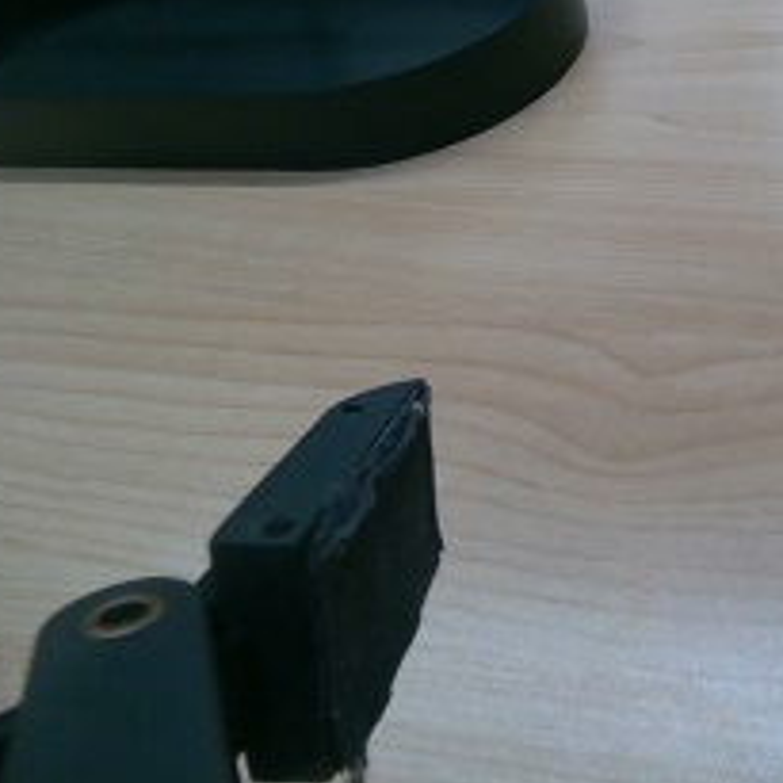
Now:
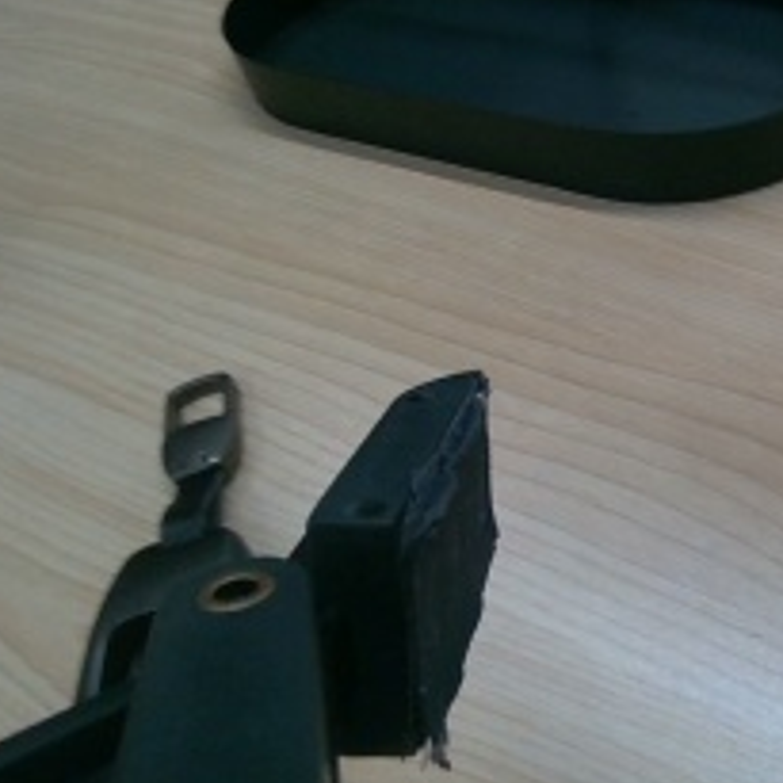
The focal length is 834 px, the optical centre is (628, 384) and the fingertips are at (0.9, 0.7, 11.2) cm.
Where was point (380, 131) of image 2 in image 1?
[70, 149]
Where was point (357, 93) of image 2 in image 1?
[30, 109]
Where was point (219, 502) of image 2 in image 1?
out of view
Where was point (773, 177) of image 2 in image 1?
[499, 117]
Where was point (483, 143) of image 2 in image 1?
[181, 136]
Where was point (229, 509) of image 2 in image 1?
out of view
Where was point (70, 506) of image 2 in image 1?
out of view
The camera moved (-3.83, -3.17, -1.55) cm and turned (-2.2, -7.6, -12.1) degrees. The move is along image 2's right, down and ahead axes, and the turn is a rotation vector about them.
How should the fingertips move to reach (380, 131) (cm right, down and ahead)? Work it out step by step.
Same point in image 1: (70, 149)
Lens distortion: small
Corrected for the turn = (70, 149) rotated by (2.2, 7.6, 12.1) degrees = (270, 37)
Parallax in x = 270 - 380 = -110 px
Pixels from centre = 270 - 628 = -358 px
Depth = (focal length · move right - pixels from centre · move ahead) / parallax = (834 · (-3.83) - (-358) · (-1.55)) / (-110) = (-3194.22 - 554.9) / (-110) = -3749.12 / (-110) = 34.1 cm
Right of the camera = (x - centre x) · depth / focal length = (380 - 628) · 34.1 / 834 = -10.1 cm
Down from the camera = (y - centre y) · depth / focal length = (131 - 384) · 34.1 / 834 = -10.3 cm
From the fingertips = (right, down, depth) - fingertips = (-10.1, -10.3, 34.1) - (0.9, 0.7, 11.2) = (-11.0, -11.0, 22.9) cm
Between the fingers? no
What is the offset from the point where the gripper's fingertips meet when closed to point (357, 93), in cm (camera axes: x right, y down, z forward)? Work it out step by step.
Same point in image 1: (30, 109)
Lens distortion: small
Corrected for the turn = (30, 109) rotated by (2.2, 7.6, 12.1) degrees = (243, -6)
Parallax in x = 243 - 357 = -114 px
Pixels from centre = 243 - 628 = -385 px
Depth = (focal length · move right - pixels from centre · move ahead) / parallax = (834 · (-3.83) - (-385) · (-1.55)) / (-114) = (-3194.22 - 596.75) / (-114) = -3790.97 / (-114) = 33.3 cm
Right of the camera ≈ -10.9 cm
Down from the camera ≈ -11.7 cm
From the fingertips = (right, down, depth) - fingertips = (-10.9, -11.7, 33.3) - (0.9, 0.7, 11.2) = (-11.8, -12.4, 22.1) cm
Between the fingers? no
